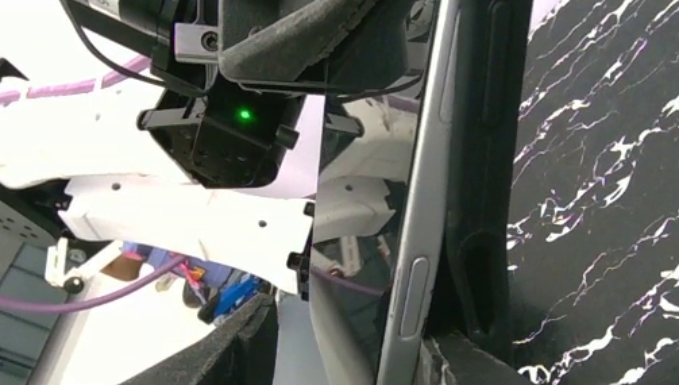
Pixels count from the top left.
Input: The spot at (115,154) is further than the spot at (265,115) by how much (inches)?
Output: 2.6
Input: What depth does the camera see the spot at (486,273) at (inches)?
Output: 3.9
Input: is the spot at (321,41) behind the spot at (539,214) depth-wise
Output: No
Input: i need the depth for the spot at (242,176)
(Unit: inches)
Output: 12.7
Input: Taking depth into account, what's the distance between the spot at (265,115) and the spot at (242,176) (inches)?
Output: 1.6
